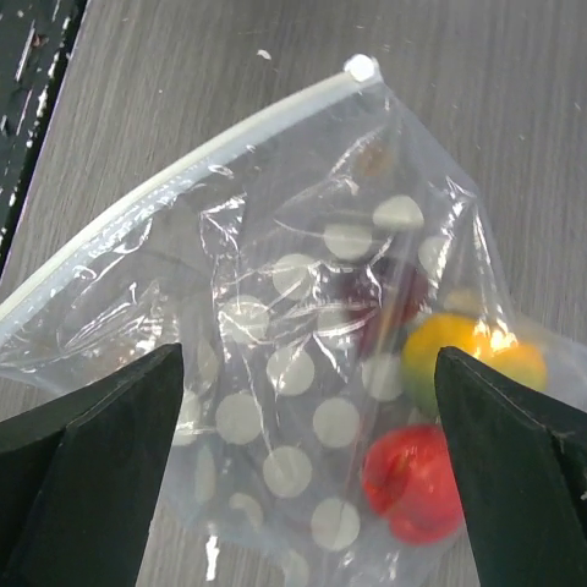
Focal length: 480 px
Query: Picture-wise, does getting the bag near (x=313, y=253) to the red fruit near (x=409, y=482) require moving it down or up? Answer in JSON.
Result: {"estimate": "down"}
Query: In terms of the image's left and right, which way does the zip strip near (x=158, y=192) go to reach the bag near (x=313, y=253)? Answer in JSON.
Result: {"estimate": "right"}
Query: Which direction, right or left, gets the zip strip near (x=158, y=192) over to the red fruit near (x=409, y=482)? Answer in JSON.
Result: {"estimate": "right"}
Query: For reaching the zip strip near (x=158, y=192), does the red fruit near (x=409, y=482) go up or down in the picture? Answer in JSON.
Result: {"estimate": "up"}
